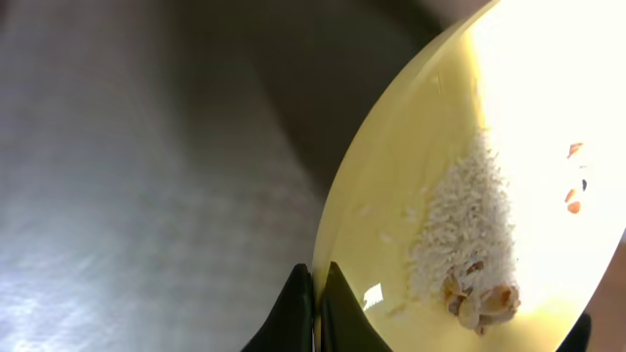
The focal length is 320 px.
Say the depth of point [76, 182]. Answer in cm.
17.2 cm.
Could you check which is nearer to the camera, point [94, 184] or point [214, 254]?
Point [94, 184].
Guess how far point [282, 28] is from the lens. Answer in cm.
21.9 cm.
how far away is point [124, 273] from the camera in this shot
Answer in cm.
18.7 cm.
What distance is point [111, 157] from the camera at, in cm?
17.8 cm.
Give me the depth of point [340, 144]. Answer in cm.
25.0 cm.
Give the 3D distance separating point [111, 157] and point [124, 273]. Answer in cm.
6.9 cm.
